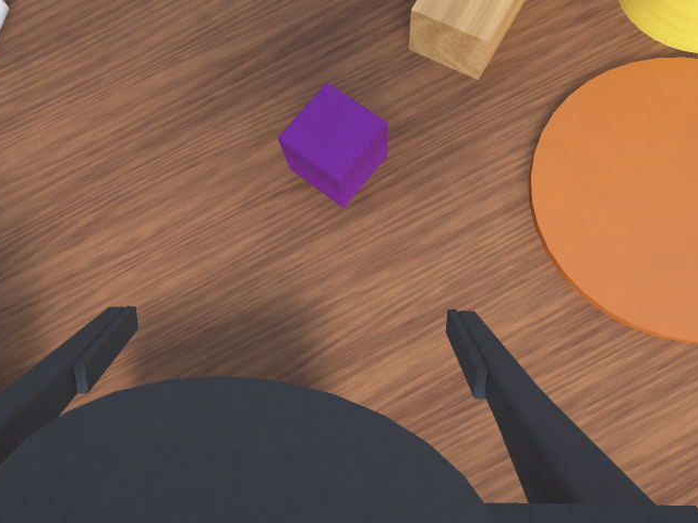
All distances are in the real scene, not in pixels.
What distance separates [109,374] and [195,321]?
0.117 ft

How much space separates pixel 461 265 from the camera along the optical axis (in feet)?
0.654

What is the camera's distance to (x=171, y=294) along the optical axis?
203 millimetres

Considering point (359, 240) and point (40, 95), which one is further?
point (40, 95)

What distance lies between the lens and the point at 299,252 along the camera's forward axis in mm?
205

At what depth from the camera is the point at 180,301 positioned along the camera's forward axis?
20.3cm

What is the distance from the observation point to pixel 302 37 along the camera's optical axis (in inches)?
9.00

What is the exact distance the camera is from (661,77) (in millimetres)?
209

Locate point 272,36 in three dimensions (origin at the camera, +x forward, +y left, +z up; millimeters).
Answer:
(230, 32, 93)

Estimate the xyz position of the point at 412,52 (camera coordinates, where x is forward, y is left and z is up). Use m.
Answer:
(0.223, -0.025, 0.083)

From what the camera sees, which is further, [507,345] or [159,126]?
[159,126]

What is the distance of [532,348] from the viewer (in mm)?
190

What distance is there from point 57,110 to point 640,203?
0.228 meters

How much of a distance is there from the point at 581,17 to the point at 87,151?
0.203 m

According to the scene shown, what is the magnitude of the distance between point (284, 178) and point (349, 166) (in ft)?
0.125

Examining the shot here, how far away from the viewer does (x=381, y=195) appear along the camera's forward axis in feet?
0.683

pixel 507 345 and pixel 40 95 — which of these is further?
pixel 40 95
